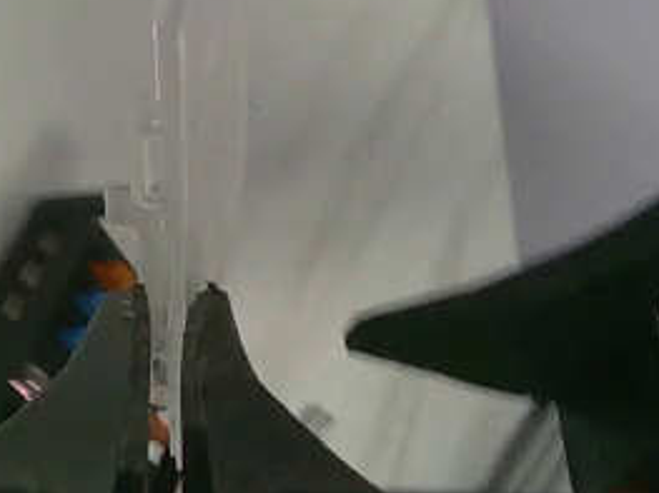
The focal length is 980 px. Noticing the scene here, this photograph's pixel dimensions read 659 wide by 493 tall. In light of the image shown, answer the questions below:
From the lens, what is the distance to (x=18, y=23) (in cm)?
29.8

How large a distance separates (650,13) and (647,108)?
7.0 cm

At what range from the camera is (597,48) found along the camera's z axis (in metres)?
0.766

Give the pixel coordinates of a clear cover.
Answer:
(206,31)

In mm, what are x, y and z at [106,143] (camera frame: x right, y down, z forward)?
(-78, -36, 337)

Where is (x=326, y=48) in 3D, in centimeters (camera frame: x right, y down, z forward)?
(-0.2, -10.1, 50.1)

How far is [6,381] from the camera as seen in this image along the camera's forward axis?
0.257m

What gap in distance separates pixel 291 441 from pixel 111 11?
282 millimetres

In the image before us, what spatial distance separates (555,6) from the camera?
2.519 ft

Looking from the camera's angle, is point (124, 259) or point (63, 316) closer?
point (63, 316)

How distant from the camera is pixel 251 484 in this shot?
7.9 centimetres

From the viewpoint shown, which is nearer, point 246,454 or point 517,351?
point 246,454

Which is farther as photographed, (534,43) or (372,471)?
(534,43)

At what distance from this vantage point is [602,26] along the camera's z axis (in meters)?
0.762

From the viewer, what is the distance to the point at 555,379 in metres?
0.337

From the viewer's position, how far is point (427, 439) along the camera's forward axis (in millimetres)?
601

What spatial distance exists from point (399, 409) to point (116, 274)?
30.1 cm

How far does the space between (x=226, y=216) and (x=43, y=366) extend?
6.02 inches
